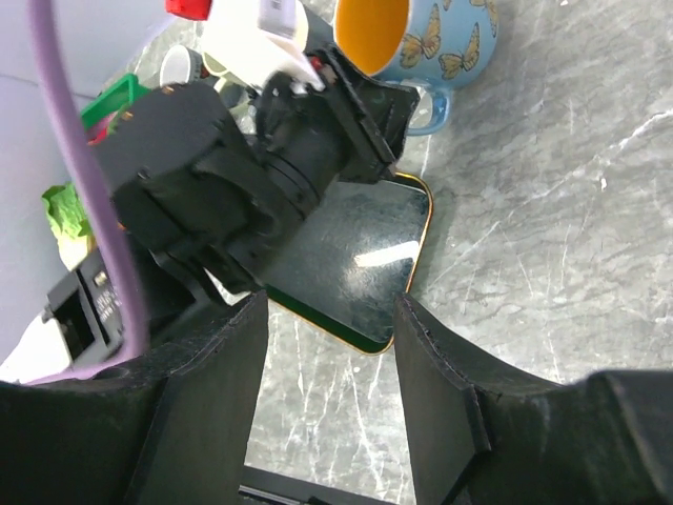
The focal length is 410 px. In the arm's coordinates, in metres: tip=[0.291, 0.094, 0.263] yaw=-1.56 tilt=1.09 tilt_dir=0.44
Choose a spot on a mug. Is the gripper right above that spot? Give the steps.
Mug: at (435, 44)
Where the gripper would land: (528, 286)
Gap right in the picture: about -0.034 m
Gap up in the picture: about 0.179 m
Picture right, in the arm's axes = (cos(yaw), sin(yaw)) = (cos(-1.56), sin(-1.56)) = (0.011, -1.000)
Picture up, in the arm's axes = (-sin(yaw), cos(yaw)) = (1.000, 0.011)
Move = gap right * picture right + gap up * picture up = -0.034 * (0.011, -1.000) + 0.179 * (1.000, 0.011) = (0.179, 0.036) m
Target = tip + move = (0.291, 0.094) + (0.179, 0.036) = (0.470, 0.130) m
Distance to move = sqrt(0.179^2 + 0.036^2) = 0.183 m
Lined up (within 0.02 m)? 0.183 >= 0.02, so no
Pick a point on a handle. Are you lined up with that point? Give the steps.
Handle: at (440, 95)
Where the gripper would land: (528, 286)
Gap right in the picture: about -0.062 m
Gap up in the picture: about 0.171 m
Picture right, in the arm's axes = (cos(yaw), sin(yaw)) = (cos(-1.56), sin(-1.56)) = (0.011, -1.000)
Picture up, in the arm's axes = (-sin(yaw), cos(yaw)) = (1.000, 0.011)
Move = gap right * picture right + gap up * picture up = -0.062 * (0.011, -1.000) + 0.171 * (1.000, 0.011) = (0.170, 0.064) m
Target = tip + move = (0.291, 0.094) + (0.170, 0.064) = (0.461, 0.158) m
Distance to move = sqrt(0.170^2 + 0.064^2) = 0.182 m
Lined up (within 0.02 m)? 0.182 >= 0.02, so no
